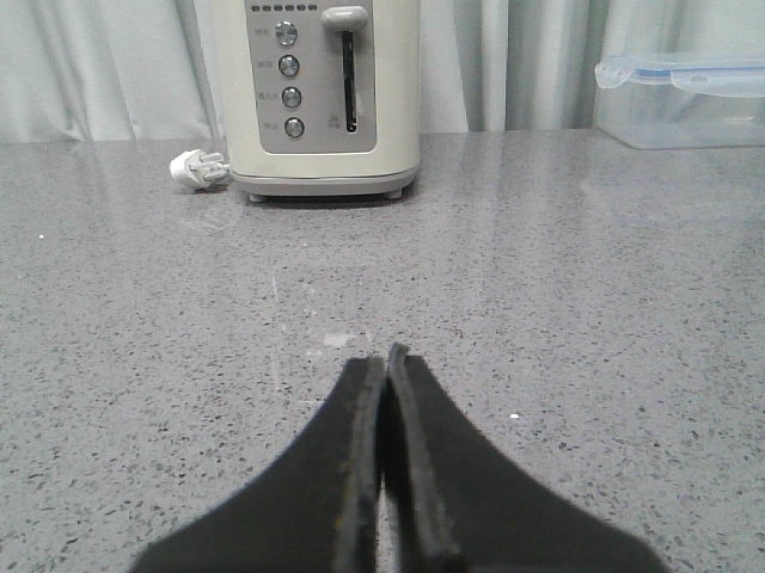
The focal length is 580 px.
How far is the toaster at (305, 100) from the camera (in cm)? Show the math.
Real span ≈ 14.2 cm
Edge pixels: (222, 100), (420, 100)
Span in pixels = 420 - 222 = 198 px
Depth = focal length × real span / span in pixels = 580 × 14.2 / 198 = 41.6 cm
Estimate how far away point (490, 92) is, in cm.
66.6
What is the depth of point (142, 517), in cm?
18.9
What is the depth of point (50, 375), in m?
0.26
